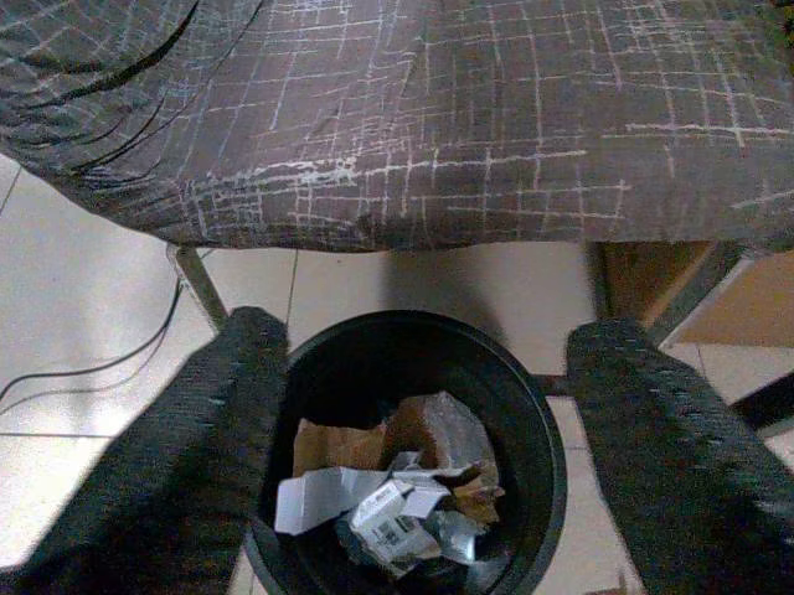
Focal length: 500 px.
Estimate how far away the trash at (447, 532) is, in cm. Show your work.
True size ≈ 5.5 cm
Endpoints: (425, 521), (474, 546)
Apparent size = √((474 - 425)² + (546 - 521)²) = 55 px
Distance = focal length · true size / apparent size = 500 · 5.5 / 55 = 50.0 cm
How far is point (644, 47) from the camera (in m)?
0.279
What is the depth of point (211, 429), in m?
0.066
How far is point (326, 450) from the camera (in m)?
0.475
